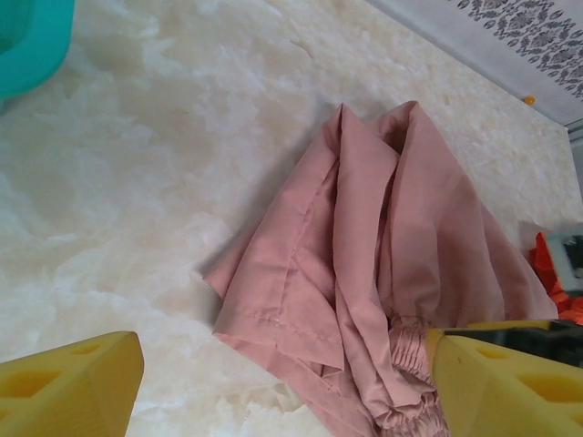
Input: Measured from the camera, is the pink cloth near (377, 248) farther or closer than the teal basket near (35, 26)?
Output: farther
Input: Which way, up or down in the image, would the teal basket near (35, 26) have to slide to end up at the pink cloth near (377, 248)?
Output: down
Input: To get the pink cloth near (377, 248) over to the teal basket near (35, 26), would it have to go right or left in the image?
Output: left
